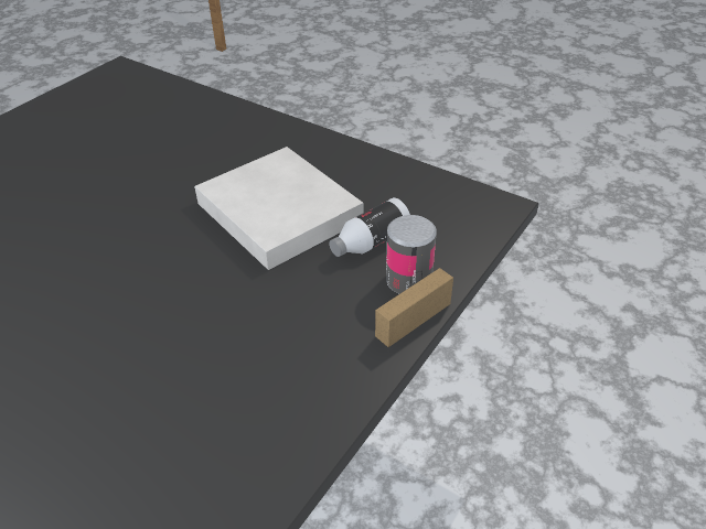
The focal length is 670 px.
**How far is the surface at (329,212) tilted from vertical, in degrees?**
89 deg

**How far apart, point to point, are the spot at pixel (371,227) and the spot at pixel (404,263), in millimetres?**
118 millimetres

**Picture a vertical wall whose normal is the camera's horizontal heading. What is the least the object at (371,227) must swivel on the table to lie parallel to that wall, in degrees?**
39 deg

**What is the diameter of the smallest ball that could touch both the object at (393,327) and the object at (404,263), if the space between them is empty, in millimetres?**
15 millimetres

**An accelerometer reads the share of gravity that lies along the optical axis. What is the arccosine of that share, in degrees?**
47 deg

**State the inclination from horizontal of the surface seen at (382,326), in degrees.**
90 deg

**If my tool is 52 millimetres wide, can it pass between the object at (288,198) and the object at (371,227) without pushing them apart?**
no

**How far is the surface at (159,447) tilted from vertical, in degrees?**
90 deg

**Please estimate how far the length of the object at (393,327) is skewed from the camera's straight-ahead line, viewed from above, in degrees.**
50 deg

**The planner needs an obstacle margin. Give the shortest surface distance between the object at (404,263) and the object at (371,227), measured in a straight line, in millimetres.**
45 millimetres

